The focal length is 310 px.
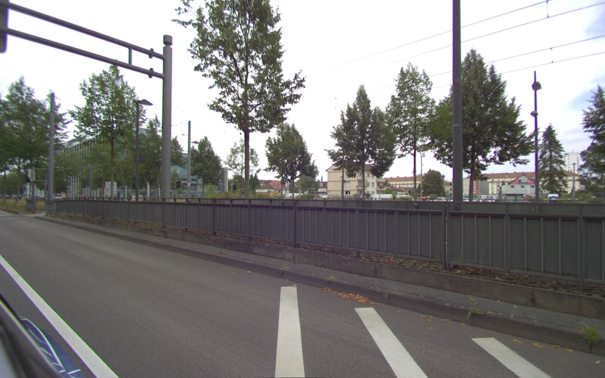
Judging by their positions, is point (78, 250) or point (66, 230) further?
point (66, 230)

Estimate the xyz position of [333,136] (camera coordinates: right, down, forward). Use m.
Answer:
(3.35, -4.66, 29.56)

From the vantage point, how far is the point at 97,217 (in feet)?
46.3

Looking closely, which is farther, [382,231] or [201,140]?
[201,140]

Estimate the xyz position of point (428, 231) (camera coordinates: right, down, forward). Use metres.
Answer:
(1.88, 0.61, 4.53)

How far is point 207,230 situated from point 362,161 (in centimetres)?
2535

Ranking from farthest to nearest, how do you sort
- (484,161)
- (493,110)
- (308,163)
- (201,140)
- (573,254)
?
1. (201,140)
2. (308,163)
3. (484,161)
4. (493,110)
5. (573,254)

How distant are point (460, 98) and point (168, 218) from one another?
336 inches

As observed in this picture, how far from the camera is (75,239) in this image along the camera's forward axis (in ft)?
35.4

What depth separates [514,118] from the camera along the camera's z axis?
2270 centimetres

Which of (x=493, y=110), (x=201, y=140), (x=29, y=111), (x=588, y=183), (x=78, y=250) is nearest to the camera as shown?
(x=78, y=250)

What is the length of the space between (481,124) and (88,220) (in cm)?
2568

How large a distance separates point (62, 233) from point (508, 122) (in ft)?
88.6

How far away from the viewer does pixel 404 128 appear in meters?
16.1

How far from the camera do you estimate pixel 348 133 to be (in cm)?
3324

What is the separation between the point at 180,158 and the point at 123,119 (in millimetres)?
22577

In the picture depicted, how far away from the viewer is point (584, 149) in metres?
74.2

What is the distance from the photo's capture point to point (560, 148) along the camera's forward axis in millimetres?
75469

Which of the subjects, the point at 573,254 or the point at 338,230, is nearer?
the point at 573,254

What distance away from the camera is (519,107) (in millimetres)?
24317

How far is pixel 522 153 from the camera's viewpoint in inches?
953

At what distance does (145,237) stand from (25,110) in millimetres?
26045

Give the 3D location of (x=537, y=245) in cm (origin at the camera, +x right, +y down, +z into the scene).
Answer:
(282, 66, 369)
